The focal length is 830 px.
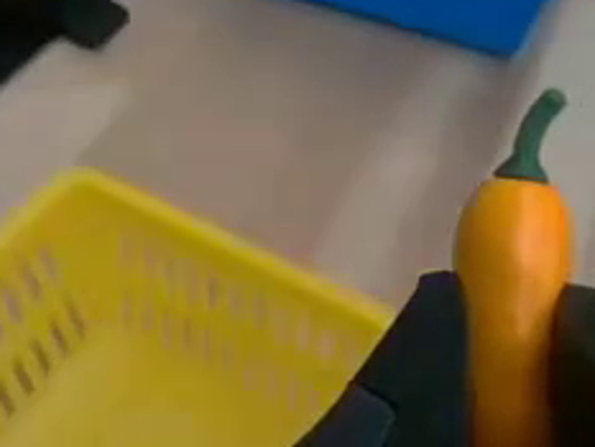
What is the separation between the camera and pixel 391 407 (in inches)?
2.81

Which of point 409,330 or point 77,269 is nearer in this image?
point 409,330

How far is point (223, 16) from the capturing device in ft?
1.205

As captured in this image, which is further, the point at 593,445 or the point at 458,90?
the point at 458,90

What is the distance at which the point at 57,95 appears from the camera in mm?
332

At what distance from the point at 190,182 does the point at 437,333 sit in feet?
0.746

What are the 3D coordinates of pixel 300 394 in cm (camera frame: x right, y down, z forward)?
(0.2, 4.8, 24.0)

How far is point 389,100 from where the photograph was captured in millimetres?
341

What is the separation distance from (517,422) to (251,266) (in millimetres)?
130

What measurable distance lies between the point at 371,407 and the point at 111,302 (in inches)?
7.63

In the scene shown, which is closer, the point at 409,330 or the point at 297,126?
the point at 409,330

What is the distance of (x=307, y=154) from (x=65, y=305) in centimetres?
11.1

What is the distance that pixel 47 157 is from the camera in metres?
0.312

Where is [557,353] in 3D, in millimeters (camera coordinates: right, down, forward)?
(30, 15, 93)

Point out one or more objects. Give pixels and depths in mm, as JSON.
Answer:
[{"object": "orange pepper", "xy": [512, 292], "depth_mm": 100}, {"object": "yellow basket", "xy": [6, 407], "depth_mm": 238}]

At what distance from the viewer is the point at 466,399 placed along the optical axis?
0.075 metres

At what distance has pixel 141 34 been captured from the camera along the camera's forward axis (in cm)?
35.6

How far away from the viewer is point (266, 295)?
0.221m
